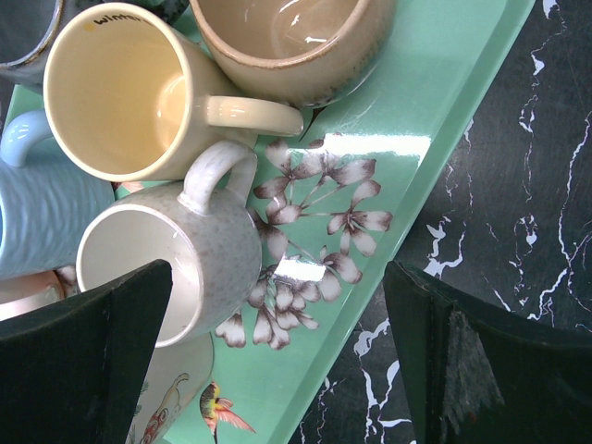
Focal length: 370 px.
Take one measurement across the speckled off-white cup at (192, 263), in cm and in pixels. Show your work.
Real size ≈ 8.4 cm
Edge pixels: (148, 188), (225, 318)
Apparent size = sqrt((225 - 148)^2 + (318 - 188)^2) = 151 px
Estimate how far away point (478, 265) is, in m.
0.238
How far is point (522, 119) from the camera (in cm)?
22.0
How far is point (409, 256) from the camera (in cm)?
24.7
